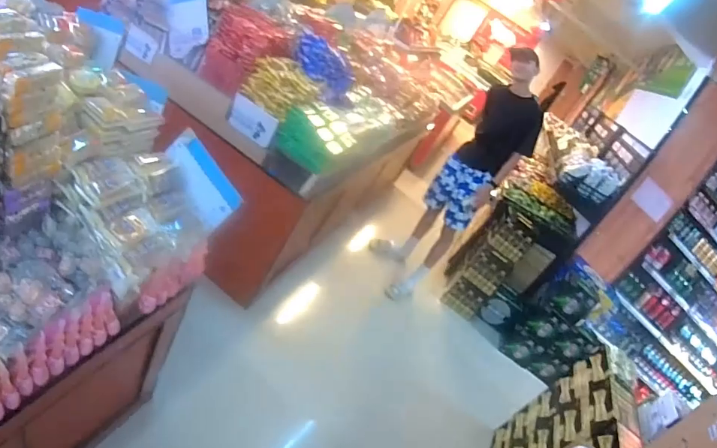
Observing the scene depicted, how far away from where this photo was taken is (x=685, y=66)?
2.919 meters

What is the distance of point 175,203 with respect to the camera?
3.533 ft

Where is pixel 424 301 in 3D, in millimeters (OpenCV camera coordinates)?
(439, 506, 2997)

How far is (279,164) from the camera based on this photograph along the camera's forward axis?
1931mm

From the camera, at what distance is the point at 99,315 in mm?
829

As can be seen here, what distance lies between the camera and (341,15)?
310.9 centimetres

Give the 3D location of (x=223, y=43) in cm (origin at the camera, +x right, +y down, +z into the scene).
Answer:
(-55.4, -76.1, 176.2)

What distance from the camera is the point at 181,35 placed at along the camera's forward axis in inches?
72.83

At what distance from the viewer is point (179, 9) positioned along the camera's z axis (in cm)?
181.3

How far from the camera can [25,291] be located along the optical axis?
2.208 ft

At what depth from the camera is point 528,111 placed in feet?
8.231

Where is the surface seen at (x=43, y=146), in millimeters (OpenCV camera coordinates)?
(-628, -165, 757)
